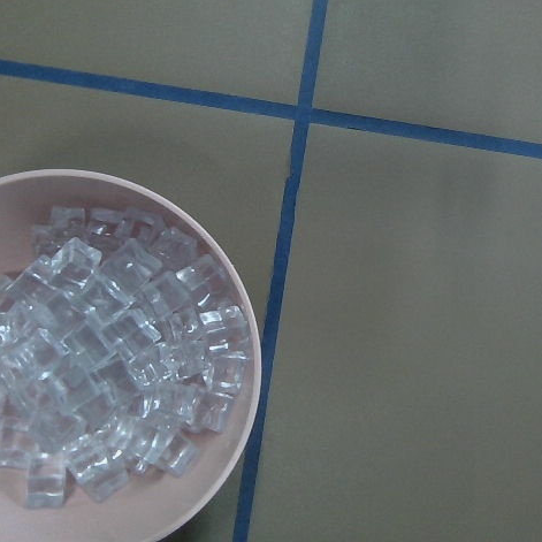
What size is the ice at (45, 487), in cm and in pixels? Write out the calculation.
True size ≈ 2.9 cm
Edges: (45, 506), (47, 453)
Size in pixels = √((47 - 45)² + (506 - 453)²) = 53 px
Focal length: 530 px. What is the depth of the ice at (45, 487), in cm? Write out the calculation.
Distance = focal length × true size / size in pixels = 530 × 2.9 / 53 = 29.0 cm
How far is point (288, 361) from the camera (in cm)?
37.0
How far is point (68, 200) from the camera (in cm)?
30.6
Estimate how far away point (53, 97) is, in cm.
36.1
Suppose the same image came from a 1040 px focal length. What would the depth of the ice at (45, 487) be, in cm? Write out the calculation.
Distance = focal length × true size / size in pixels = 1040 × 2.9 / 53 = 56.9 cm
